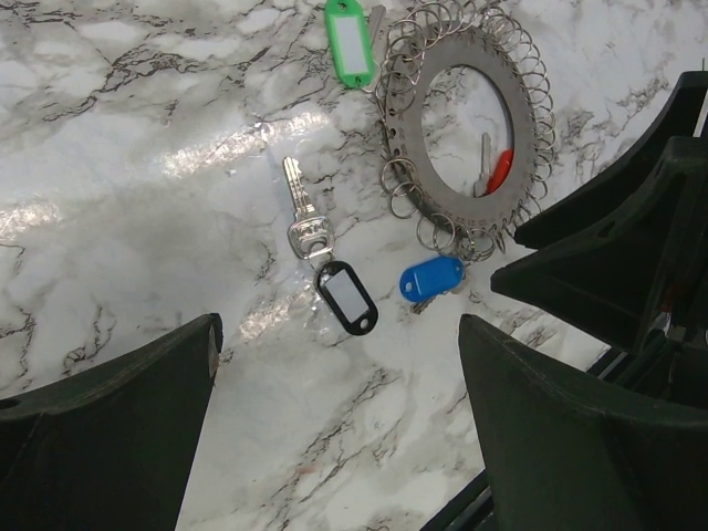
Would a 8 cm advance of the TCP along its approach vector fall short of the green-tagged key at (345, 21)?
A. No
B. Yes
B. Yes

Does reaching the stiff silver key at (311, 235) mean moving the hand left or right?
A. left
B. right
A. left

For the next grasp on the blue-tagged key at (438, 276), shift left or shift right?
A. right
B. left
A. right

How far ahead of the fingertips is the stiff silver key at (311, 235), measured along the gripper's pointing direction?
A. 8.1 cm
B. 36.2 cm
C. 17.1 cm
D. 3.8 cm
A. 8.1 cm

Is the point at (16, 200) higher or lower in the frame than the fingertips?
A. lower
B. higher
B. higher

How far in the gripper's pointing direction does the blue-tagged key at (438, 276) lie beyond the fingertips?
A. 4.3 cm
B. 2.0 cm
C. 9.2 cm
C. 9.2 cm

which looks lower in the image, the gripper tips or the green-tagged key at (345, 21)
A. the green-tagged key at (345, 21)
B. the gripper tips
B. the gripper tips

